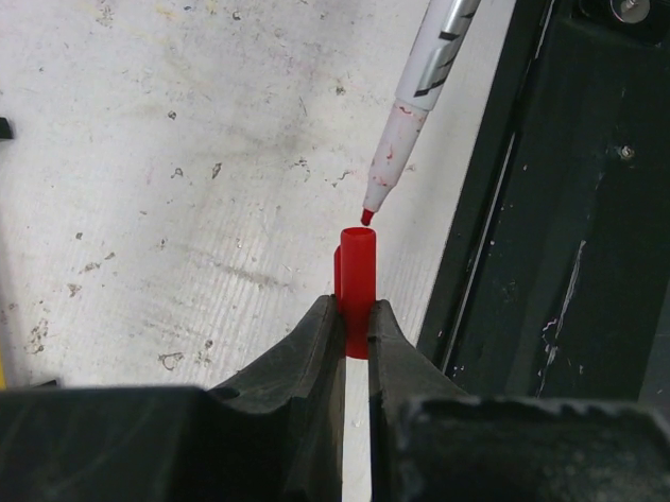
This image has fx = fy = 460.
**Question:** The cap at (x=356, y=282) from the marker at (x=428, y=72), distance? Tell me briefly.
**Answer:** roughly 6.4 cm

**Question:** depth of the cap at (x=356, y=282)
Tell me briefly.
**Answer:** Maybe 13.9 cm.

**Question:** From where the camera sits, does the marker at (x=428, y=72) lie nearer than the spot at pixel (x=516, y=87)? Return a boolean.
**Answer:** true

